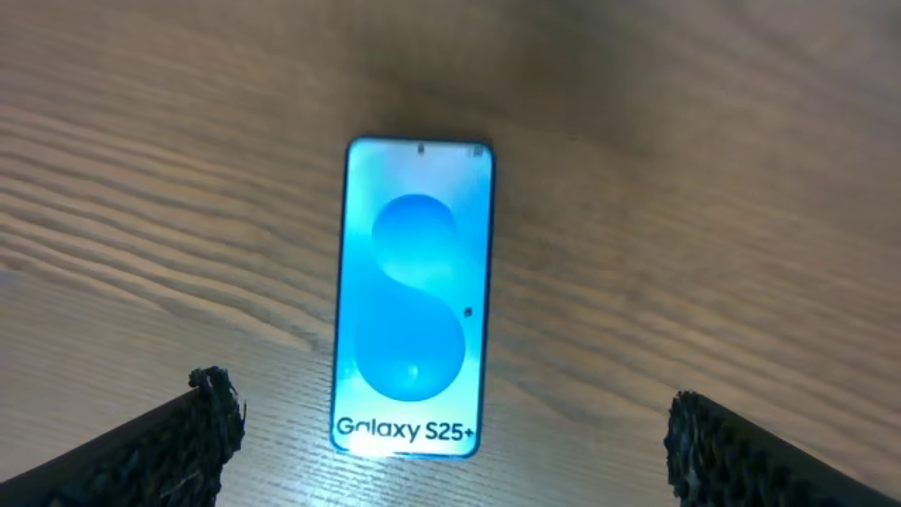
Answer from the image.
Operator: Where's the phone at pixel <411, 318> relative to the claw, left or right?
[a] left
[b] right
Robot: a
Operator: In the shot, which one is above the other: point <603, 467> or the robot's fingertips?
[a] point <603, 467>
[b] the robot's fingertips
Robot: b
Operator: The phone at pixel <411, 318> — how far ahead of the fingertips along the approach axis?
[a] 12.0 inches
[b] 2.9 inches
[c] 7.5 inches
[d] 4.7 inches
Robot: d
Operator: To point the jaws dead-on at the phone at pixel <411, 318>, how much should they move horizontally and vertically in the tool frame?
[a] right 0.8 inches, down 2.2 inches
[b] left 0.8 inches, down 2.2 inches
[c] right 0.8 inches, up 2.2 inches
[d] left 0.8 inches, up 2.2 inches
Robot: b
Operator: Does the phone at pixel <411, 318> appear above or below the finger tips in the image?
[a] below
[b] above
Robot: b
